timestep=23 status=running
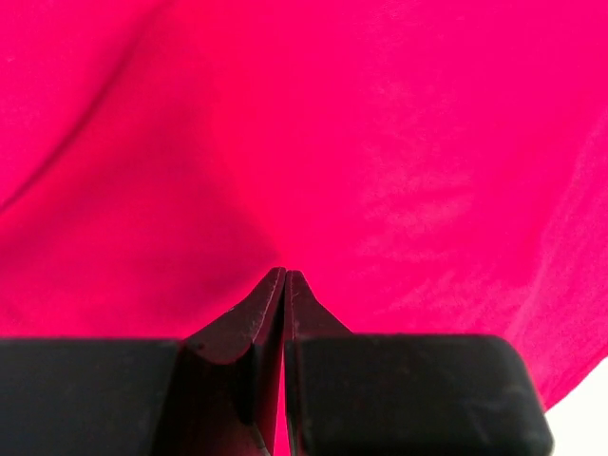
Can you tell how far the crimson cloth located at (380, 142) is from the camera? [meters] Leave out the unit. 0.159
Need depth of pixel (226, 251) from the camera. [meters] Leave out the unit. 0.146
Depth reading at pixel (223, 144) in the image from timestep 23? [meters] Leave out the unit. 0.132
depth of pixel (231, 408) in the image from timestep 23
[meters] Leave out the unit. 0.053
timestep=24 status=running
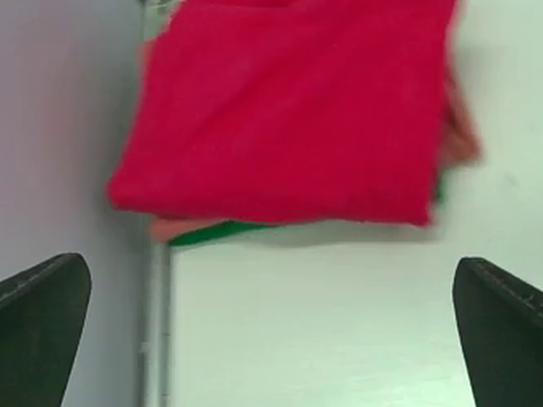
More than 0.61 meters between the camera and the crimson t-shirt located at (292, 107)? no
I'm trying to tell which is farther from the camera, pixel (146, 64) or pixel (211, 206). pixel (146, 64)
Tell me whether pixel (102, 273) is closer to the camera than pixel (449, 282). no
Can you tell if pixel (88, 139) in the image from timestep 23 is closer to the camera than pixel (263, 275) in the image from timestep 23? yes
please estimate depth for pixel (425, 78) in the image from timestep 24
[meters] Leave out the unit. 0.444
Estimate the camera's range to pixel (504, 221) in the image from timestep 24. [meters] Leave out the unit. 0.468
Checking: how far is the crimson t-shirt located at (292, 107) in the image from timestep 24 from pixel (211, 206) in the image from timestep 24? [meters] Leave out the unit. 0.099
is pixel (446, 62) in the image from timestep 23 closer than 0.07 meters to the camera no
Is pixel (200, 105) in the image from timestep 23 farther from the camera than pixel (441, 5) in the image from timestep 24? no
